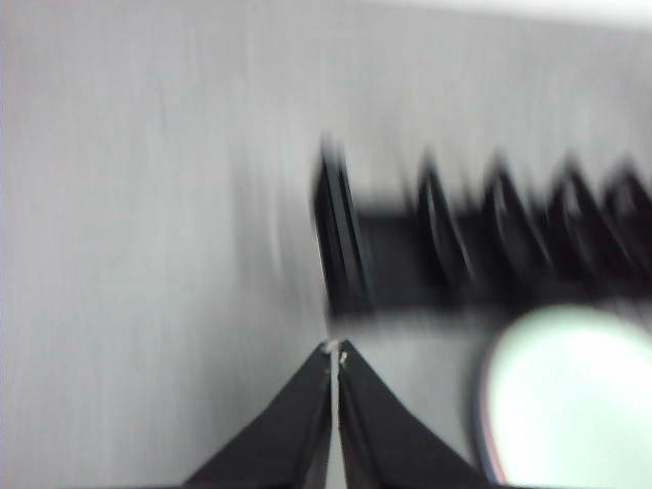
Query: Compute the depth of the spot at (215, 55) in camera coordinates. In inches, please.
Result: 21.9
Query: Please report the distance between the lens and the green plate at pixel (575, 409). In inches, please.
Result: 13.6
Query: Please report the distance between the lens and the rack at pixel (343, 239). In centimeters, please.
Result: 32.1
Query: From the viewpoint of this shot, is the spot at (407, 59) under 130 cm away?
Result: yes
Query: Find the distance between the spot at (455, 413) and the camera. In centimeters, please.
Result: 34.2
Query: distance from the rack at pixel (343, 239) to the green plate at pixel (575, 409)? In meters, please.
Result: 0.216
